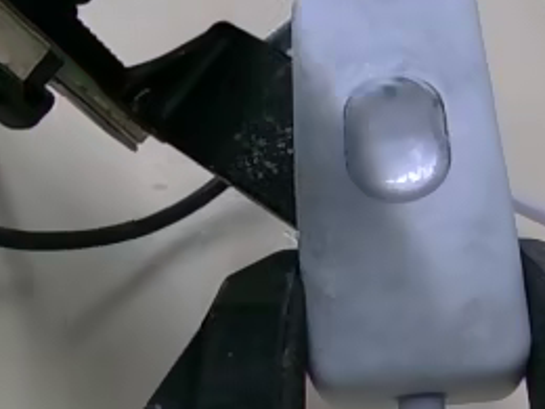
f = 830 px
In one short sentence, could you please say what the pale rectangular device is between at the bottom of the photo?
It is between two black gripper fingers.
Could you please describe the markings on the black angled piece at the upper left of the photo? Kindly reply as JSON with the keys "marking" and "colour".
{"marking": "small scuffs or specks", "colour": "whitish"}
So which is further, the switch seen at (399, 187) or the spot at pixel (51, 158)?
The spot at pixel (51, 158)
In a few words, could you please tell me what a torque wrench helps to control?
How tightly a fastener is turned.
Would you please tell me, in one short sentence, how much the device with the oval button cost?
I'm sorry, but the photo can't show what it cost.
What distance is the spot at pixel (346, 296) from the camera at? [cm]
9.0 cm
